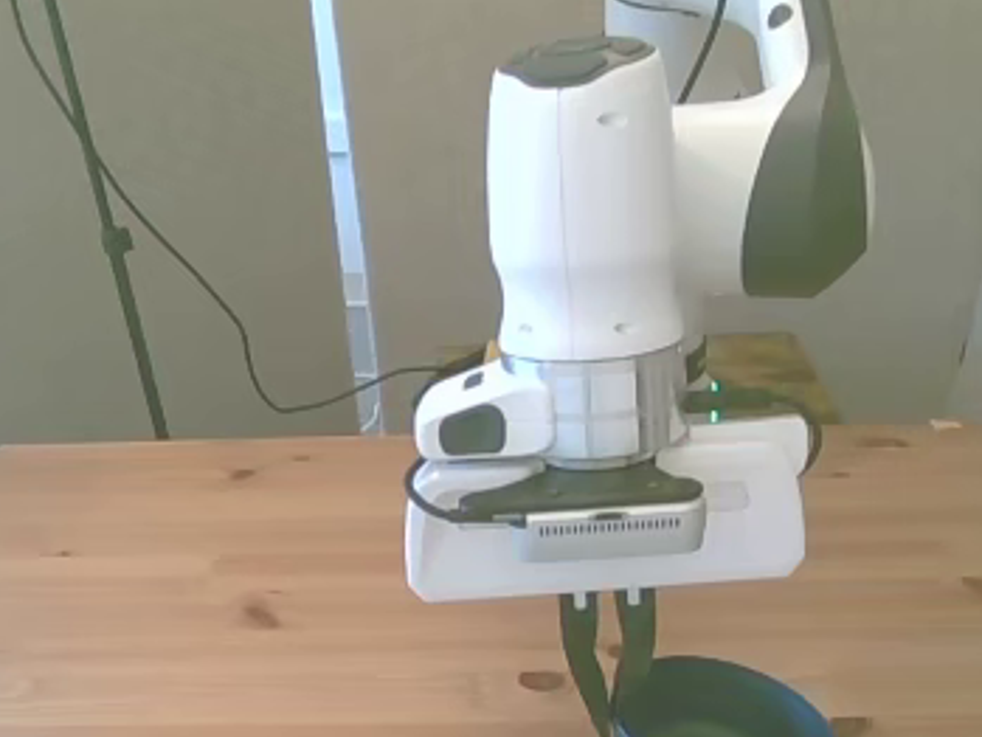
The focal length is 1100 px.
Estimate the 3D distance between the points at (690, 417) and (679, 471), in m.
0.027
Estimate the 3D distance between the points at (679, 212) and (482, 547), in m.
0.181
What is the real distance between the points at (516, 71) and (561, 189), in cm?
5.4
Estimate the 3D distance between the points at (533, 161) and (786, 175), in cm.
12.9
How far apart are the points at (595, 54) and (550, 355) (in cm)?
12.5
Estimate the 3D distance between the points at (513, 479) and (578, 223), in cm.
12.5
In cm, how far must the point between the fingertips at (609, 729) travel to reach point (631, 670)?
4.5
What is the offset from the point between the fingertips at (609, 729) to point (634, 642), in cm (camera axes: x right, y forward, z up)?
1.0, -3.2, 5.1
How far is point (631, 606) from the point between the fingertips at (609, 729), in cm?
8.1
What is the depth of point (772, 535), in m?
0.534
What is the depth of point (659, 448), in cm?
52.0
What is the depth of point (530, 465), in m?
0.519
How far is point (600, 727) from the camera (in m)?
0.583
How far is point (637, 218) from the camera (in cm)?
46.1
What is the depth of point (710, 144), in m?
0.520
